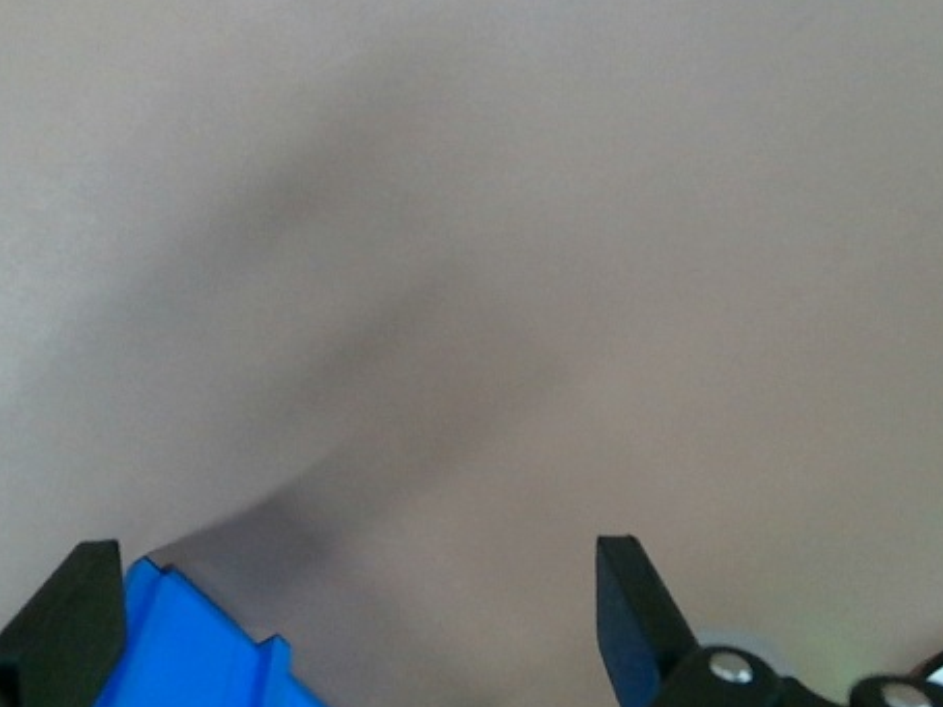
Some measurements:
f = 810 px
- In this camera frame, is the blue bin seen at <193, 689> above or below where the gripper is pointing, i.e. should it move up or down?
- Down, toward the blue bin seen at <193, 689>.
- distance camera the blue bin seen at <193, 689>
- 0.524 metres, roughly.
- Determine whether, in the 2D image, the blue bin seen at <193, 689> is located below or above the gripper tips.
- The blue bin seen at <193, 689> appears below the gripper tips in the 2D image.
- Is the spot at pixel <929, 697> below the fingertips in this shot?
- Yes.
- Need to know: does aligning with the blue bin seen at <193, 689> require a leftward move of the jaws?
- yes
